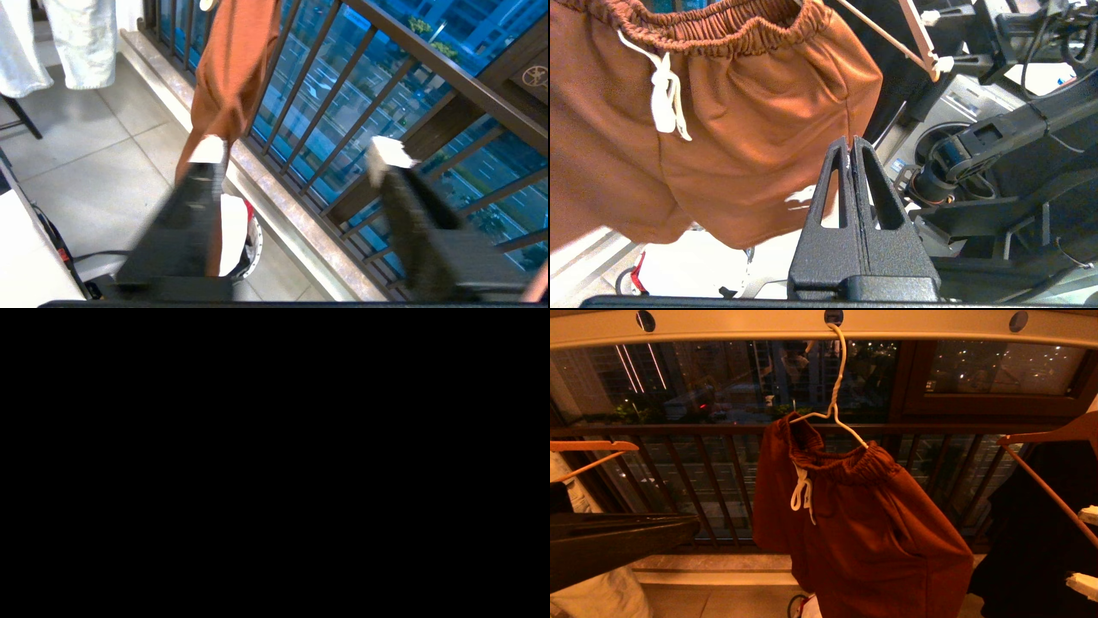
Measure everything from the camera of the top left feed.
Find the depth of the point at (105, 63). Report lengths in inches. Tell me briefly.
In camera coordinates, the point at (105, 63) has a depth of 44.2 inches.

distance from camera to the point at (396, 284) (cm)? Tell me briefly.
The camera is separated from the point at (396, 284) by 104.2 centimetres.

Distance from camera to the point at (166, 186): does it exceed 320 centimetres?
no

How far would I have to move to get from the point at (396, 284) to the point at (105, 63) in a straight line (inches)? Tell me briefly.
Taking depth into account, the point at (396, 284) and the point at (105, 63) are 57.3 inches apart.

